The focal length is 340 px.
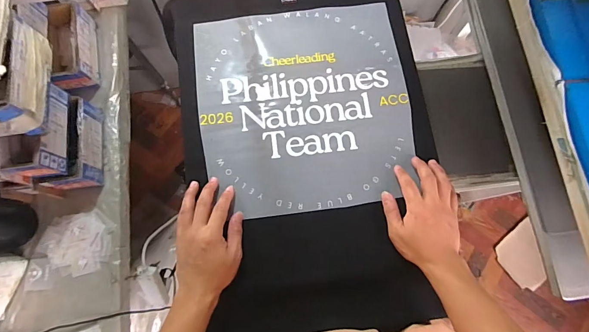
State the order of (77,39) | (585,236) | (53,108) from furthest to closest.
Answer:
(77,39)
(53,108)
(585,236)

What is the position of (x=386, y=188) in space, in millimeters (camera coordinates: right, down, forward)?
(149, 35, 546)

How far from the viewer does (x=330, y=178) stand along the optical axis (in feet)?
1.816

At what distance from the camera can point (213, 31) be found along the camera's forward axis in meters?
0.607

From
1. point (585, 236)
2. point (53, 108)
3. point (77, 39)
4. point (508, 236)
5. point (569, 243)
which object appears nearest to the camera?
point (585, 236)

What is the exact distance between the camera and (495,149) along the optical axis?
671 millimetres

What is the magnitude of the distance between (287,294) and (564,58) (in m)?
0.550

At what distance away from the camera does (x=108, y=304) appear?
644 mm

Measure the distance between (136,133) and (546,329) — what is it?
1.932 meters

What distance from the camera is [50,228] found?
2.202 ft

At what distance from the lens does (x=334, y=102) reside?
579 millimetres

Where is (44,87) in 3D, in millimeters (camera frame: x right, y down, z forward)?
(-395, -124, 543)

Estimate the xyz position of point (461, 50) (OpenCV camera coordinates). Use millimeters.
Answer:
(619, -429, 1233)

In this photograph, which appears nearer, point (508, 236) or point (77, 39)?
point (77, 39)

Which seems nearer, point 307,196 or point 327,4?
point 307,196

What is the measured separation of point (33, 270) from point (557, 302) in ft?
5.752

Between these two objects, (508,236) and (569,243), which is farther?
(508,236)

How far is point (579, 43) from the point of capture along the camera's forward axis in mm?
470

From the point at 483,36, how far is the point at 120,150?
76.5 cm

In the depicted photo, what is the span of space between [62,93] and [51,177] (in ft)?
0.500

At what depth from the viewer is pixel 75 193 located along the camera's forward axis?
68.3 centimetres

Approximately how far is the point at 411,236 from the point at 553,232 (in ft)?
0.824

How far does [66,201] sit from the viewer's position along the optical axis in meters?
0.676
